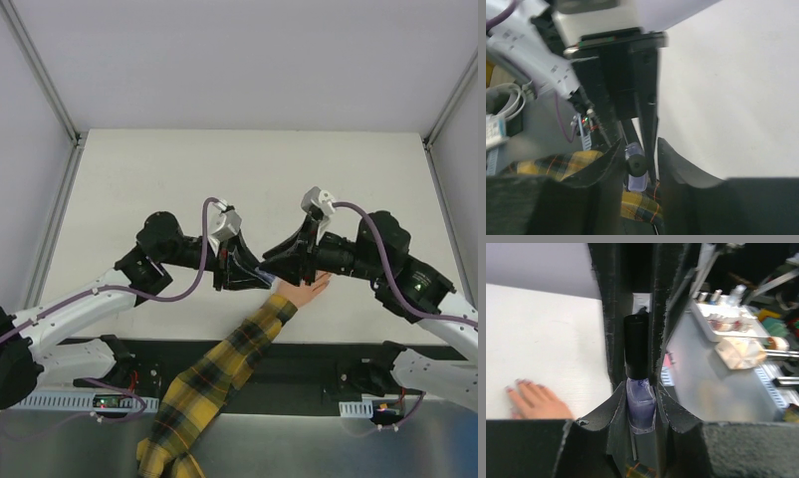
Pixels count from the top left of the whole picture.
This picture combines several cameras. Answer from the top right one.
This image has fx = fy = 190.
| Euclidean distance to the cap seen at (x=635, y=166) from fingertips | 2 centimetres |
